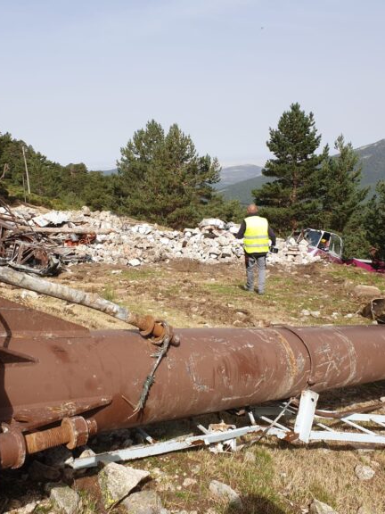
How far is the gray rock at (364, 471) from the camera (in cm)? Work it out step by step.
Endpoints: (354, 472), (375, 472)
Actual span ≈ 16.4 cm
Span in the image = 375 − 354 = 21 px
Focal length ≈ 410 px
Depth = focal length × actual span / span in the image = 410 × 16.4 / 21 = 320.2 cm
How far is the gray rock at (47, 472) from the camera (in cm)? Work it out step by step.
Endpoints: (28, 467), (61, 477)
Actual span ≈ 20.6 cm
Span in the image = √((61 − 28)² + (477 − 467)²) = 34 px
Depth = focal length × actual span / span in the image = 410 × 20.6 / 34 = 248.4 cm
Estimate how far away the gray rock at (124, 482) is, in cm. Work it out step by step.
Endpoints: (98, 475), (149, 475)
Actual span ≈ 31.2 cm
Span in the image = 149 − 98 = 51 px
Depth = focal length × actual span / span in the image = 410 × 31.2 / 51 = 250.8 cm
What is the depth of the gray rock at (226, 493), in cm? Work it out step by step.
Endpoints: (208, 484), (241, 503)
Actual span ≈ 24.7 cm
Span in the image = √((241 − 208)² + (503 − 484)²) = 38 px
Depth = focal length × actual span / span in the image = 410 × 24.7 / 38 = 266.5 cm
